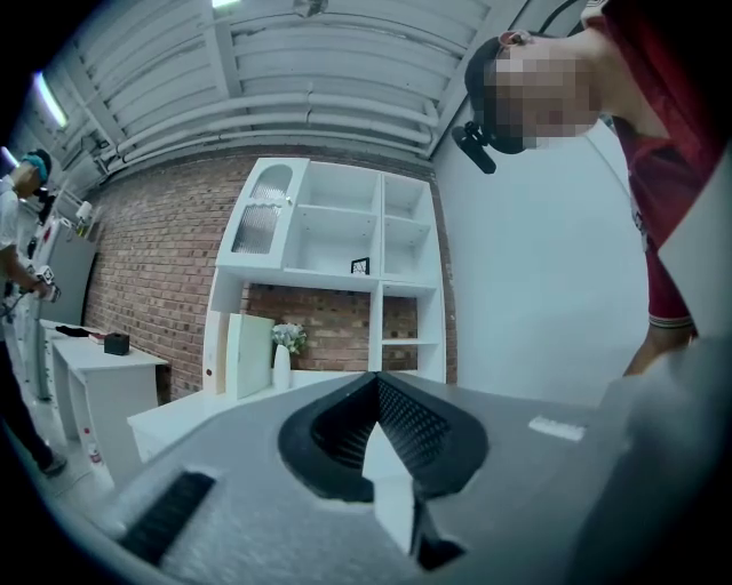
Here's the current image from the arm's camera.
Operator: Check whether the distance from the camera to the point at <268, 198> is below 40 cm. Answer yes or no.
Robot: no
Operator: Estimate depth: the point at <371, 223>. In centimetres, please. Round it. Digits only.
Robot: 85
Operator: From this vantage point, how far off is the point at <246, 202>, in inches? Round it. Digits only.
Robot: 26
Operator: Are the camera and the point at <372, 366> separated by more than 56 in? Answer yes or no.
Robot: no
